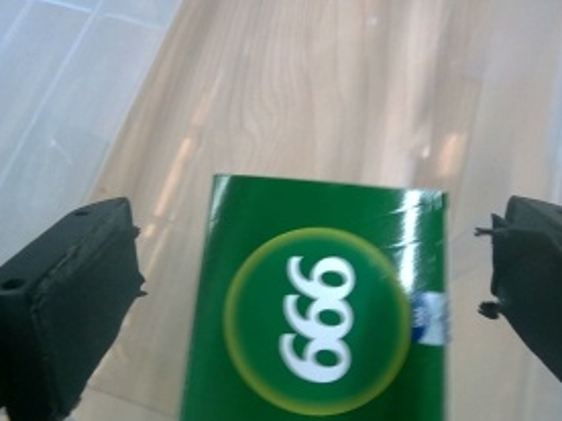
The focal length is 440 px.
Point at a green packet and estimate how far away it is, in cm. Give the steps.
Location: (314, 379)
Opposite edges: (195, 318), (445, 337)
Span in pixels = √((445 − 195)² + (337 − 318)²) = 251 px
Real span ≈ 7.4 cm
Depth = focal length × real span / span in pixels = 440 × 7.4 / 251 = 13.0 cm
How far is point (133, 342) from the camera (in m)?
0.21
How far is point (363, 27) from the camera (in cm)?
25.8
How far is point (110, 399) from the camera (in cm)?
19.8
